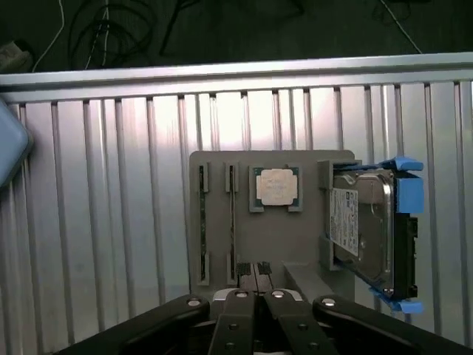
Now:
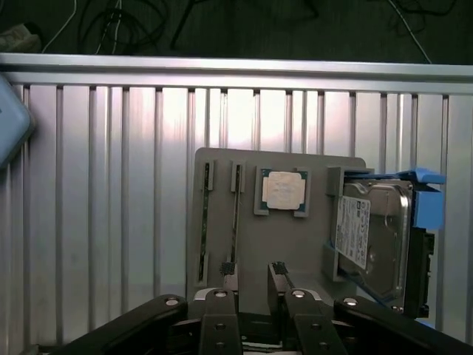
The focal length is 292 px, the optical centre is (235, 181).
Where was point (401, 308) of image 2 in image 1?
[391, 290]
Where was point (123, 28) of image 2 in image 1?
[111, 38]
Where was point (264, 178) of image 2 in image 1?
[257, 177]
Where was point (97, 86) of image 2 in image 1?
[90, 99]
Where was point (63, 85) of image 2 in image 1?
[58, 101]
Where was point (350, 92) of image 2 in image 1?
[334, 87]
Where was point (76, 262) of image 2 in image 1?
[82, 271]
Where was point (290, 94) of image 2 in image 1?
[276, 93]
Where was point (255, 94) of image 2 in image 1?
[242, 96]
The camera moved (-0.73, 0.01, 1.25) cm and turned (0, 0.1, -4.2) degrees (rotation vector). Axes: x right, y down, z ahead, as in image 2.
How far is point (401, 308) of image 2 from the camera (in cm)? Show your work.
Same point in image 1: (391, 290)
Lens distortion: small
Without the rotation = (391, 290) rotated by (0, -0.1, 4.2) degrees = (382, 301)
Shift in x = 382 - 401 = -19 px
Pixels from centre = 382 - 235 = 147 px
Depth = (focal length * move right - pixels from centre * move ahead) / shift = (292 * (-0.73) - 147 * 1.25) / (-19) = (-213.16 - 183.75) / (-19) = -396.91 / (-19) = 20.9 cm
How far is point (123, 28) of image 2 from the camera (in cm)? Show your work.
Same point in image 1: (111, 38)
Lens distortion: small
Without the rotation = (111, 38) rotated by (0, -0.1, 4.2) degrees = (121, 29)
Shift in x = 121 - 123 = -2 px, too small to triangulate
Depth ≈ 116.5 cm
